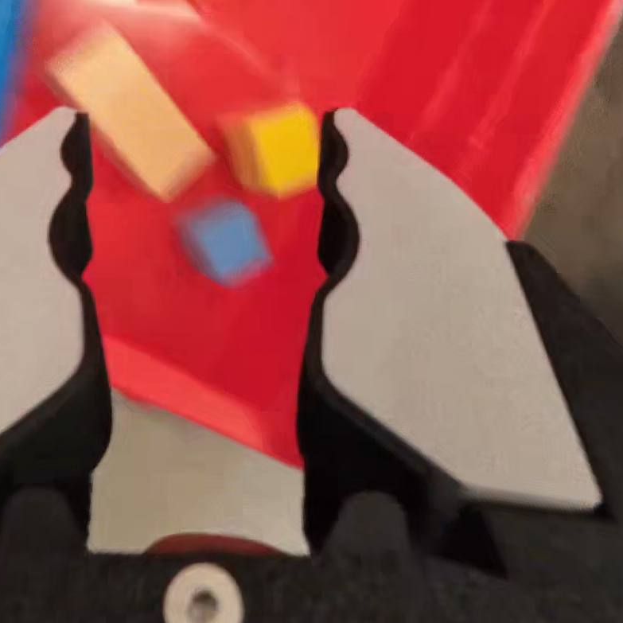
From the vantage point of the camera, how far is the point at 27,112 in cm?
22.5

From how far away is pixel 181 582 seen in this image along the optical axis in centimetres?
5.6

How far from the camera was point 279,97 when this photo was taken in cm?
28.5

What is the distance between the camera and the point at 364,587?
0.058m

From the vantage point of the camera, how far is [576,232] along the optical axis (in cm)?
155.2

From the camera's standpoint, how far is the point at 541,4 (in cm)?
25.7

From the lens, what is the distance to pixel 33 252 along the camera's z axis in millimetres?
84

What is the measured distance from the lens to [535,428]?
0.076 metres
